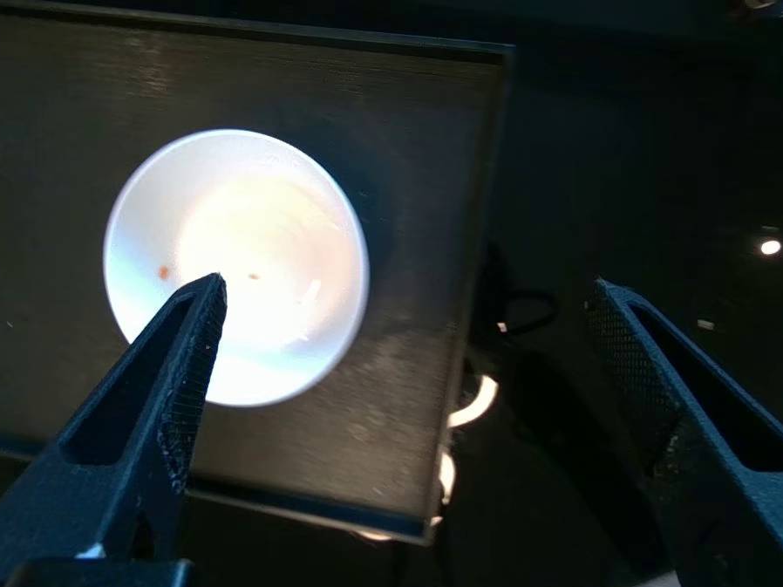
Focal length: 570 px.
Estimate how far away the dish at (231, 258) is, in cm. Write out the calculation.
Actual span: about 12.9 cm
Opposite edges: (128, 180), (348, 346)
Span in pixels = sqrt((348 - 128)^2 + (346 - 180)^2) = 276 px
Depth = focal length * actual span / span in pixels = 570 * 12.9 / 276 = 26.6 cm
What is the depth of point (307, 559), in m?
0.323
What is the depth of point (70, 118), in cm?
30.9
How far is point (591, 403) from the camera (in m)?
0.289
